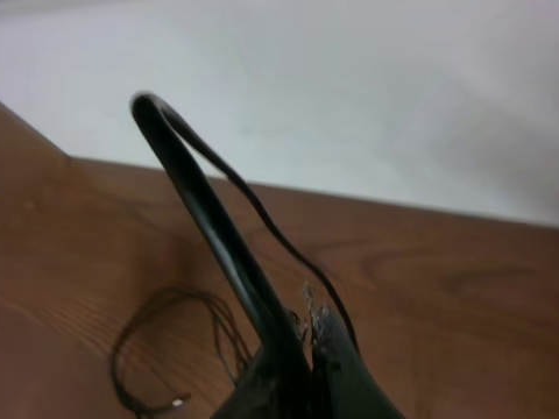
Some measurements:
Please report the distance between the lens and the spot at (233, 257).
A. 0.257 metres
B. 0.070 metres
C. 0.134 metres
B. 0.070 metres
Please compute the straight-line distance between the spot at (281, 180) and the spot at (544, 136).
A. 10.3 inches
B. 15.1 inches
B. 15.1 inches
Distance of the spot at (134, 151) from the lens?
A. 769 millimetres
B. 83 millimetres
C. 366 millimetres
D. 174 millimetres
A. 769 millimetres
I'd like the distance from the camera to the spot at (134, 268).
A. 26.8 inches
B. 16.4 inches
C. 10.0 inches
A. 26.8 inches
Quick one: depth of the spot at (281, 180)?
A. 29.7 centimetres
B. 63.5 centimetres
B. 63.5 centimetres
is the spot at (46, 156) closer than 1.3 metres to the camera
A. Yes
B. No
A. Yes
